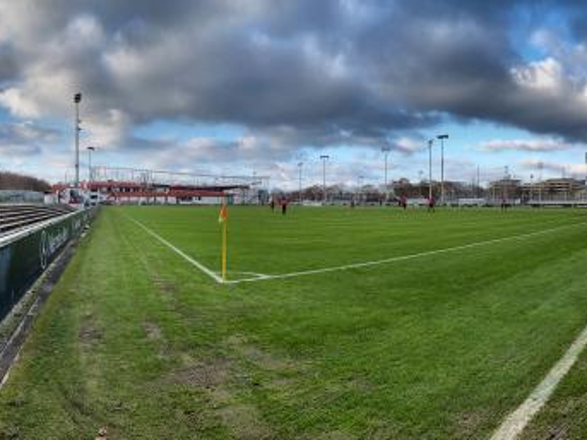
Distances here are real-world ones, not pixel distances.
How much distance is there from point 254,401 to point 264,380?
55 cm

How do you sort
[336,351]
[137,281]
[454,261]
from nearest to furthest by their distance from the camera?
1. [336,351]
2. [137,281]
3. [454,261]

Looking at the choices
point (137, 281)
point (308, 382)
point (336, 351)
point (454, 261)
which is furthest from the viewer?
point (454, 261)

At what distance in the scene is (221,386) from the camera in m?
5.68

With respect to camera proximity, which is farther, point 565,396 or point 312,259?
point 312,259

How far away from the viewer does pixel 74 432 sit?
4711 millimetres

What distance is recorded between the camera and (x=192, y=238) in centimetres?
2631

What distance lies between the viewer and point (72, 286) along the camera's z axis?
12.4 meters

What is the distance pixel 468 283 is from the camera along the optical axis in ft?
37.7

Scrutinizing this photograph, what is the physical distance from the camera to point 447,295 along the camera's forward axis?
10182 mm

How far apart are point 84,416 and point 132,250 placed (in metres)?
15.9

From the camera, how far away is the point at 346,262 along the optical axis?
626 inches

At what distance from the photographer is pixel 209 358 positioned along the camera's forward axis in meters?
6.64

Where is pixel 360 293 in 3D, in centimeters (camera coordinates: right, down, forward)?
(123, 135, 1073)

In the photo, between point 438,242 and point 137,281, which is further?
point 438,242

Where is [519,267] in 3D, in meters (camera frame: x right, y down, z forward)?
(5.38, 1.14, 13.76)

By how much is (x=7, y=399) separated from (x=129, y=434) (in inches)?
64.9

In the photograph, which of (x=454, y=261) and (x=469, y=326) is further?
(x=454, y=261)

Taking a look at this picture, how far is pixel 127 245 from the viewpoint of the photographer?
898 inches

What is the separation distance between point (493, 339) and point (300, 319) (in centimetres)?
284

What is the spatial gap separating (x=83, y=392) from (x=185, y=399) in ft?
3.43

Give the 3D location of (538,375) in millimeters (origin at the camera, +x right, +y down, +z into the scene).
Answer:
(2313, 1472, 5452)

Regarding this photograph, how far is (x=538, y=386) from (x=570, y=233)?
2378 centimetres
